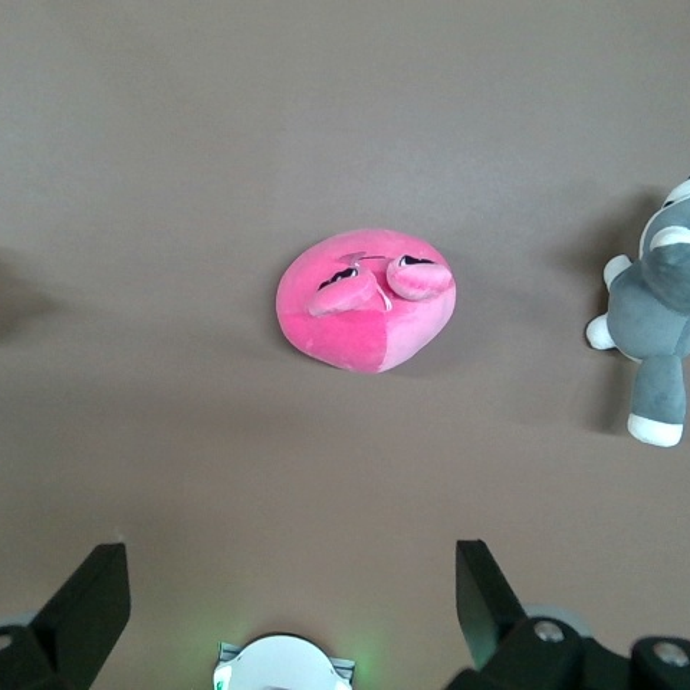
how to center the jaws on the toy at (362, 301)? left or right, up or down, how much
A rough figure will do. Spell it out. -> Four centimetres to the right; six centimetres up
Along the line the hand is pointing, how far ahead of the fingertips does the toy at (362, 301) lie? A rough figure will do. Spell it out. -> Thirty-two centimetres
